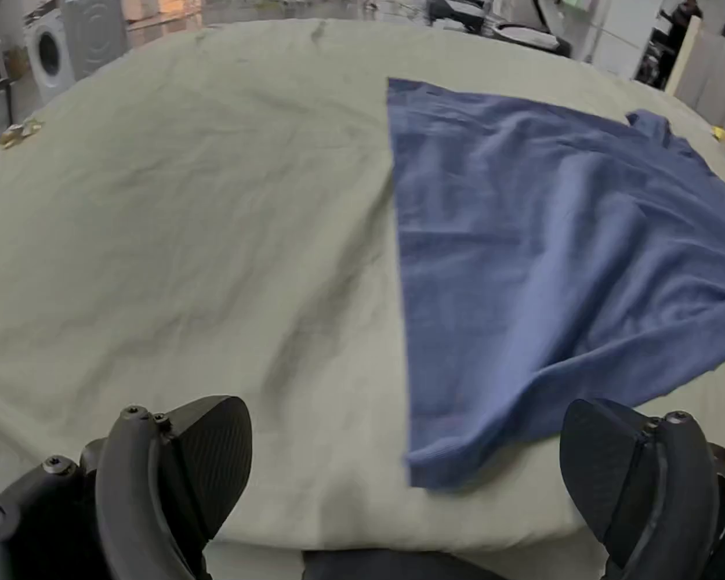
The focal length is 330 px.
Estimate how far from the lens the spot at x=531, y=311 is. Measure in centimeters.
It's about 17.7 centimeters away.

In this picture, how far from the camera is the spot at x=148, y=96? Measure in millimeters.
Approximately 388 millimeters.

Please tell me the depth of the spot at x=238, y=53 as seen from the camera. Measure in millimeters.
500 millimeters.

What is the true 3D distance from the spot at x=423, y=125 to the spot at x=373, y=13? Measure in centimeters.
484.3 centimeters or so.

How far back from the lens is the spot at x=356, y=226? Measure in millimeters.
It's 230 millimeters away.

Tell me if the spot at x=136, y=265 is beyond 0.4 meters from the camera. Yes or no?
No.

